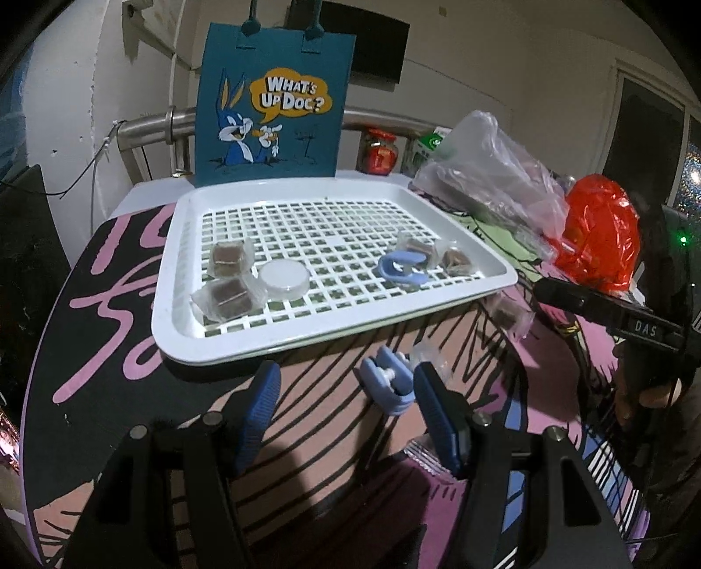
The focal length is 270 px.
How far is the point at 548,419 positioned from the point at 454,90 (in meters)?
2.231

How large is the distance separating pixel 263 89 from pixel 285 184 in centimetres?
20.4

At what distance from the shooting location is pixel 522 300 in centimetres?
26.5

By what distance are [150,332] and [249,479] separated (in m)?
0.126

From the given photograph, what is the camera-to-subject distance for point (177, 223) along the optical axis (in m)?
0.211

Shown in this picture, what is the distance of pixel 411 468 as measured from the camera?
0.405 ft

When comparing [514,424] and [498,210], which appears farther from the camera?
[498,210]

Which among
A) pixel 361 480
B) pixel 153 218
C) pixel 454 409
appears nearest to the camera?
pixel 454 409

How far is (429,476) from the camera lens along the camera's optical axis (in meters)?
0.120

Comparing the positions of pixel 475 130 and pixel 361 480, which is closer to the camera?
pixel 361 480

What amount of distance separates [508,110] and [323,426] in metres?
2.814

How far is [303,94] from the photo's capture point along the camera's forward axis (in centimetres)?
36.1

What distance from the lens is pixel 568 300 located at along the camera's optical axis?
138mm

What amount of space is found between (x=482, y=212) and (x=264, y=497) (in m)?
0.503

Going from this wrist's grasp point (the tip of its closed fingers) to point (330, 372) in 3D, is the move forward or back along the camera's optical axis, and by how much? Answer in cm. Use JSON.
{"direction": "forward", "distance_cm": 3.6}

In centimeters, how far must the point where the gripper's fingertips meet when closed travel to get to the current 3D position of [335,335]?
2.3

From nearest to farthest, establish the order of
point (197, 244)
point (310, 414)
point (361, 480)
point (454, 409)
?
point (454, 409) → point (361, 480) → point (310, 414) → point (197, 244)

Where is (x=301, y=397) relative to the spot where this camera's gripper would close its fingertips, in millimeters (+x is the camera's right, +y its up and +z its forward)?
(-27, -25, 19)

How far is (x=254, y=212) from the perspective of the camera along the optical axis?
29.4cm

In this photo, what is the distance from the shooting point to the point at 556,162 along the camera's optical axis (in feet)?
5.020

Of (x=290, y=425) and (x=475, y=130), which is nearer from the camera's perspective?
(x=290, y=425)

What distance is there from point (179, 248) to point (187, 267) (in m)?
0.019

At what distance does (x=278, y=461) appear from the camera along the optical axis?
117 millimetres

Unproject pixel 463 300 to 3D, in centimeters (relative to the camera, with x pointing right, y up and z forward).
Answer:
(8.8, -0.3, 19.2)

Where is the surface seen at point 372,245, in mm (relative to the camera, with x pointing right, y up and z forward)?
(26, 52, 274)

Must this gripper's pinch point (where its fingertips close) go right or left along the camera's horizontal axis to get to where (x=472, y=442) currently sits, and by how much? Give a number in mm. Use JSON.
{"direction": "right", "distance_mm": 39}

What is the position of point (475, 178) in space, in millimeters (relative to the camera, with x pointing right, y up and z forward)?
(243, 222, 434)
